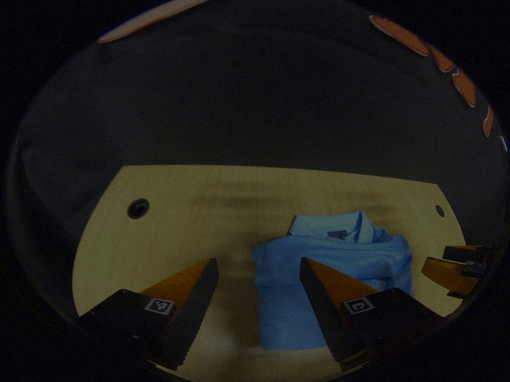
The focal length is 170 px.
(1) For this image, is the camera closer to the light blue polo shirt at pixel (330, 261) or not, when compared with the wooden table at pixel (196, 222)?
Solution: Yep
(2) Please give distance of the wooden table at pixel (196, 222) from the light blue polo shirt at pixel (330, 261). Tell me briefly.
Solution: It's about 0.234 metres.
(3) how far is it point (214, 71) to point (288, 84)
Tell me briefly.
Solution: Roughly 0.108 metres in a straight line.
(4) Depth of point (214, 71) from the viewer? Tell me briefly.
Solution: Looks like 0.177 metres.
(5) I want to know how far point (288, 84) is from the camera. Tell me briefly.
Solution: Point (288, 84) sits about 0.193 metres away.
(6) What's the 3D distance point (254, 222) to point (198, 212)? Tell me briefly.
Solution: Looks like 0.106 metres.
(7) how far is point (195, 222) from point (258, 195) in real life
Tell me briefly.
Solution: It's about 0.133 metres.
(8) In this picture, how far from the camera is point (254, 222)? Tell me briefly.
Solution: Roughly 0.289 metres.
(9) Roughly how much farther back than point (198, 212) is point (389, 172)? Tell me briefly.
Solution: That's about 0.055 metres.
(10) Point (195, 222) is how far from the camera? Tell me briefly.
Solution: Around 0.284 metres.
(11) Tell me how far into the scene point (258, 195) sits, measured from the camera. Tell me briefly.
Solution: 0.333 metres, roughly.
